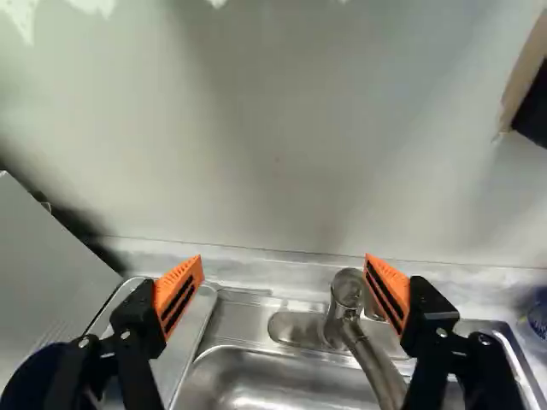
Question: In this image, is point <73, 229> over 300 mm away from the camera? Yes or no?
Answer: Yes

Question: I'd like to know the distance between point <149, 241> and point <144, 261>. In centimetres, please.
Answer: Roughly 5.4 cm in a straight line.

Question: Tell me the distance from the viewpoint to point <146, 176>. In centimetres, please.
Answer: I'd say 33.5 cm.

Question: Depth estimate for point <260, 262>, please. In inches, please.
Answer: 16.4 in from the camera.

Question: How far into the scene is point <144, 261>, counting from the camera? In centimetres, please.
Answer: Around 47.6 cm.

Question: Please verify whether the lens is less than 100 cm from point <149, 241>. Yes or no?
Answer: Yes

